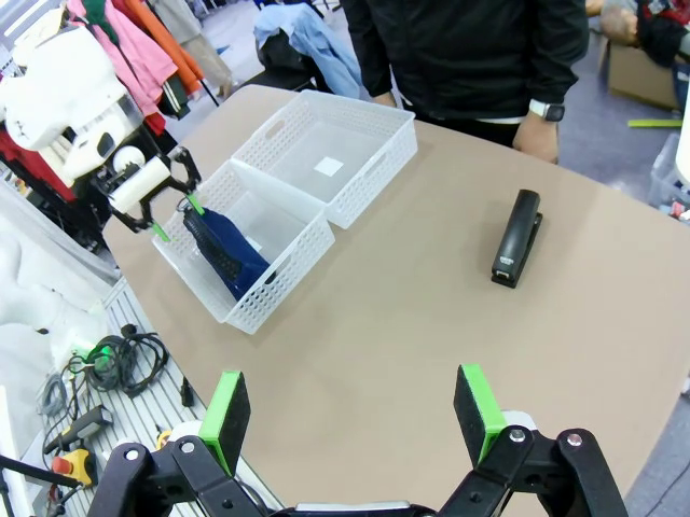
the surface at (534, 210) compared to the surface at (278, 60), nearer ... The surface at (534, 210)
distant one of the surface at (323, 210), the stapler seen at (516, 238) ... The surface at (323, 210)
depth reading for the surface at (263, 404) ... 0.495 m
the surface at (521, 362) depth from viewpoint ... 0.404 m
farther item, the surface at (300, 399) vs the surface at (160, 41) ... The surface at (160, 41)
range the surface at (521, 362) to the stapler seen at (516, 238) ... 0.145 m
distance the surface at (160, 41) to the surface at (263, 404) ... 1.932 m
